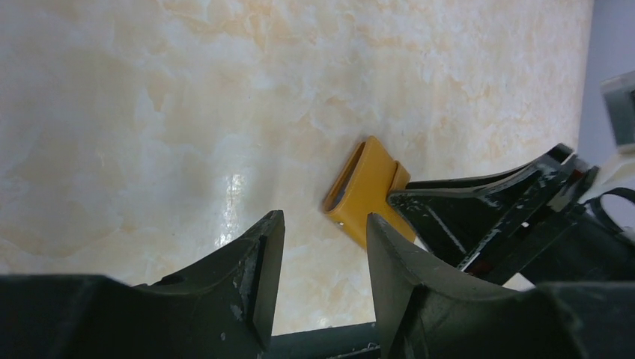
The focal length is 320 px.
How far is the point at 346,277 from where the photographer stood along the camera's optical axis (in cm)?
27.1

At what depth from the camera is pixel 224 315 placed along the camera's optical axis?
0.204 ft

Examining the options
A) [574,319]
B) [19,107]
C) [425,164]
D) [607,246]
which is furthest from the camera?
[425,164]

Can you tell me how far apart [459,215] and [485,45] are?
0.28 meters

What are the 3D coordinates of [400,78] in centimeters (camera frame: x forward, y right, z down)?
(30.2, 7.3, -9.5)

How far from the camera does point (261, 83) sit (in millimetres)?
213

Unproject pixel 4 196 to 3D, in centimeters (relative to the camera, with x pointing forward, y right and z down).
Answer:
(13.9, -13.8, 0.7)

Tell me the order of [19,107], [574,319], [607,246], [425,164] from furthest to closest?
[425,164]
[607,246]
[19,107]
[574,319]

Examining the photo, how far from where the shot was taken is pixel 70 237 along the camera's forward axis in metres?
0.15

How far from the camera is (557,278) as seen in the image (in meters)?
0.19

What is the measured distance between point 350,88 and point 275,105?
73mm

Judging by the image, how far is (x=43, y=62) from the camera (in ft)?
0.47

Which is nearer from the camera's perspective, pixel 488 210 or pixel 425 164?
pixel 488 210

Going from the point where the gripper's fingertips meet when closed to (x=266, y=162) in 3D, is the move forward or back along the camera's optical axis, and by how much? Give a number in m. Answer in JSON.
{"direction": "forward", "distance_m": 0.069}

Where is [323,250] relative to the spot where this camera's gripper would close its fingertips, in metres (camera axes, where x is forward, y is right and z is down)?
(0.104, 0.000, 0.036)

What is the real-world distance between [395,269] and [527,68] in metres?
0.54

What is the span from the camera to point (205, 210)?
194mm

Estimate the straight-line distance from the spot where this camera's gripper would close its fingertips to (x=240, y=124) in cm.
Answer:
9.4

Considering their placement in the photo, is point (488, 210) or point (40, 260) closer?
point (40, 260)

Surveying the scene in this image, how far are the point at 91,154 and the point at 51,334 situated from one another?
0.16 meters

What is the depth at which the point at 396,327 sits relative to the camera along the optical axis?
0.265ft

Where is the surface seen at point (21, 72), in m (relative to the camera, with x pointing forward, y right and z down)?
(0.140, -0.132, -0.047)

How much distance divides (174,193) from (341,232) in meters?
0.13

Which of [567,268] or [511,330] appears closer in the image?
[511,330]

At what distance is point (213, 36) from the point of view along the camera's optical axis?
0.19 m

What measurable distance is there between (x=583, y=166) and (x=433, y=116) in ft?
0.53

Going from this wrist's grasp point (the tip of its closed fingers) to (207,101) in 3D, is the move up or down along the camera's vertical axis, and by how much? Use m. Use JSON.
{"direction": "up", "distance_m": 0.066}
